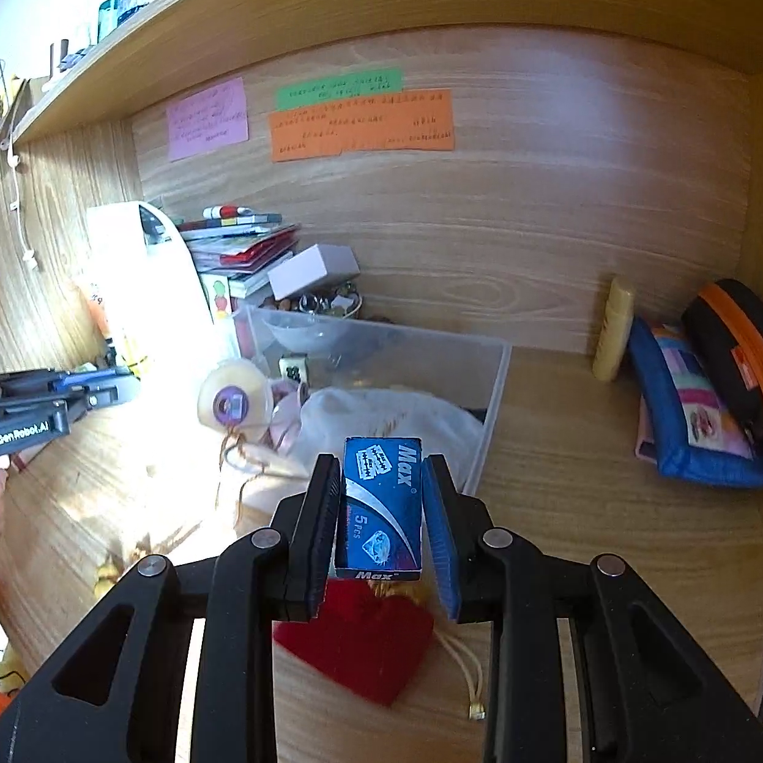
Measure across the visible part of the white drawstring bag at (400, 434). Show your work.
Physical size ~ 10.9 cm
Edge pixels: (298, 420), (482, 446)
Apparent size = sqrt((482 - 298)**2 + (446 - 420)**2) = 186 px
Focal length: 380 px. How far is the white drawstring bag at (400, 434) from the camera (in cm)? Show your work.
Depth = focal length * physical size / apparent size = 380 * 10.9 / 186 = 22.3 cm
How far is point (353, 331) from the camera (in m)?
0.32
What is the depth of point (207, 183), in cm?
42.3
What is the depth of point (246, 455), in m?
0.20
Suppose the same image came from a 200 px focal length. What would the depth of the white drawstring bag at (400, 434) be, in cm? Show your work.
Depth = focal length * physical size / apparent size = 200 * 10.9 / 186 = 11.7 cm
